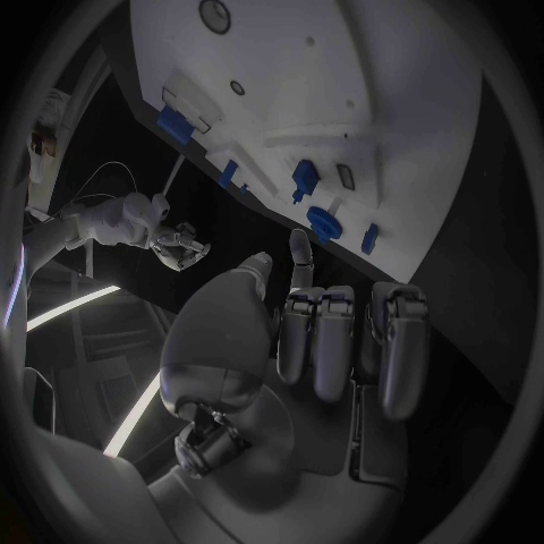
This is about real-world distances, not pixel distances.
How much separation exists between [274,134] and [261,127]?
0.02m

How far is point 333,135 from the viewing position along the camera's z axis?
87 mm

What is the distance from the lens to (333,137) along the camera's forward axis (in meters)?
0.09

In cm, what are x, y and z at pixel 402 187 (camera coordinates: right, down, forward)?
(8.8, -4.7, 7.8)

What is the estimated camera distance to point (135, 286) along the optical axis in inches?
30.76

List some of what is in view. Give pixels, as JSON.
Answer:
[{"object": "board", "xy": [374, 78]}]

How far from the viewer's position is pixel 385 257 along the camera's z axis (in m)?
0.18

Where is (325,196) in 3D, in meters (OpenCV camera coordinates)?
(0.061, -0.073, 0.170)

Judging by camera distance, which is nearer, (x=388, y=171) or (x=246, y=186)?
(x=388, y=171)

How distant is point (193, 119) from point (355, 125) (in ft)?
0.58

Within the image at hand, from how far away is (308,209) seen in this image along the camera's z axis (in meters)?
0.22

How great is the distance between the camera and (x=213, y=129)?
18.0 centimetres

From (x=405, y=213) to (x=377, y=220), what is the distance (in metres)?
0.04

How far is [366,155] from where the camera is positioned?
0.07m

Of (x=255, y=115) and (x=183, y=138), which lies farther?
(x=183, y=138)

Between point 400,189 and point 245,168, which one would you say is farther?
point 245,168

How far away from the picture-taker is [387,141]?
6.2cm

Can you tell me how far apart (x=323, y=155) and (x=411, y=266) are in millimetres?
148
